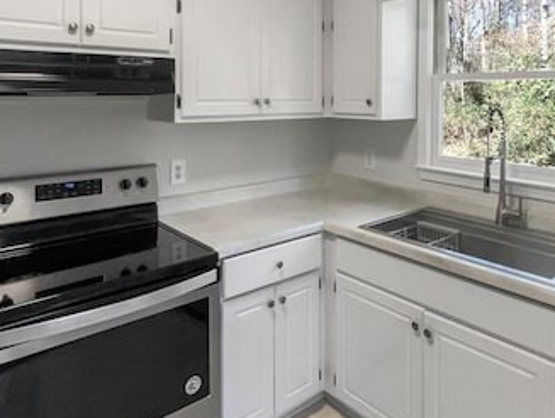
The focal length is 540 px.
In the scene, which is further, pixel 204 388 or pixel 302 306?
pixel 302 306

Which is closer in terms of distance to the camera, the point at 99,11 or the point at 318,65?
the point at 99,11

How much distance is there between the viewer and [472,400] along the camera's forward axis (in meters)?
1.80

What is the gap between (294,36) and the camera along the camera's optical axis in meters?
2.64

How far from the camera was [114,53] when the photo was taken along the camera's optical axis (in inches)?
79.9

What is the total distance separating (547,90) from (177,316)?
1764mm

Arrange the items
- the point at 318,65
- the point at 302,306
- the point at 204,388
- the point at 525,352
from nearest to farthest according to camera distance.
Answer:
the point at 525,352
the point at 204,388
the point at 302,306
the point at 318,65

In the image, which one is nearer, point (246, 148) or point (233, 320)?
point (233, 320)

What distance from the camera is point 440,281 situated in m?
1.87

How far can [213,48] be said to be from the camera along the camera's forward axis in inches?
91.6

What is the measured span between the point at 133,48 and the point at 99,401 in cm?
126

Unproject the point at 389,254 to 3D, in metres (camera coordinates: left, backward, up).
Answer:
(-0.45, -2.08, -0.18)

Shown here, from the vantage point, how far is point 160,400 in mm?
1819

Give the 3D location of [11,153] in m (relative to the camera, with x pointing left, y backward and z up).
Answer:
(1.00, -2.11, 0.21)

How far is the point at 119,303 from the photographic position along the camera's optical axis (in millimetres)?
1656

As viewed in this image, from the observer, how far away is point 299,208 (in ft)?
8.77

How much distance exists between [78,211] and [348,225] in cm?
110

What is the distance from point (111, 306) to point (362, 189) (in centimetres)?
173

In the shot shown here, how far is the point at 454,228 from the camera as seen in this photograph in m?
2.34

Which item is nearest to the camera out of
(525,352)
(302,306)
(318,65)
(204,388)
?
(525,352)

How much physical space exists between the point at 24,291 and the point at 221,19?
138 centimetres

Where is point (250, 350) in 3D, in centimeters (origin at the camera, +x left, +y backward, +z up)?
(10, -217, -58)

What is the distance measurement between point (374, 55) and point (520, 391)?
1.64 metres
